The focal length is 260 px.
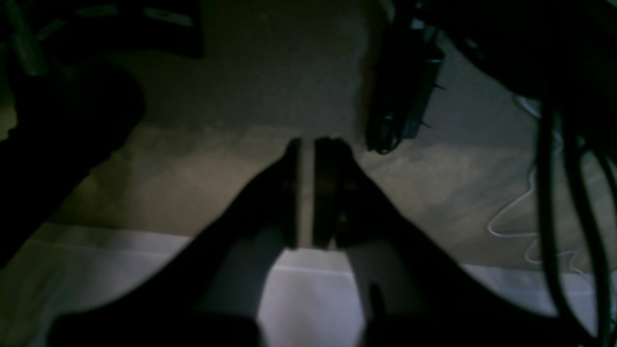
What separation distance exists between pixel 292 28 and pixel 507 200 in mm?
806

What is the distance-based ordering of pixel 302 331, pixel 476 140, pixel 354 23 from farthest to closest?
pixel 302 331, pixel 476 140, pixel 354 23

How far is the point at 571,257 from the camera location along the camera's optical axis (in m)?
0.99

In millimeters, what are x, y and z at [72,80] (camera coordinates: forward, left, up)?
(626, 586, 233)

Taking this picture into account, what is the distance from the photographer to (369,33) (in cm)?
51.4

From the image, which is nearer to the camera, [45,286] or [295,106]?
[295,106]

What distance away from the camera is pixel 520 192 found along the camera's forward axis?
0.79 m

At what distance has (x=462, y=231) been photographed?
37.01 inches

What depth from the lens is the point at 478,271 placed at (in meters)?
1.11

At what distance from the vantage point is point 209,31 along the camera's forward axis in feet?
1.73

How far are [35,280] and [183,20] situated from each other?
48.29 inches

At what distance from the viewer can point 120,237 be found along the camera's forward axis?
1117mm

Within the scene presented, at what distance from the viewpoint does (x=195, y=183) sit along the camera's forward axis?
2.821 feet

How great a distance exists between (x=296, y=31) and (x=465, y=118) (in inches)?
17.37

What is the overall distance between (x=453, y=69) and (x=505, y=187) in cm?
44.4

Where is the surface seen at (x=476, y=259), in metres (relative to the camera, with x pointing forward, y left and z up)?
(1.063, -0.667, -0.338)

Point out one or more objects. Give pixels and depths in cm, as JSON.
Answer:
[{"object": "table", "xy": [309, 293], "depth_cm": 104.9}]

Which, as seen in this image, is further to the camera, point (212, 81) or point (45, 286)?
point (45, 286)
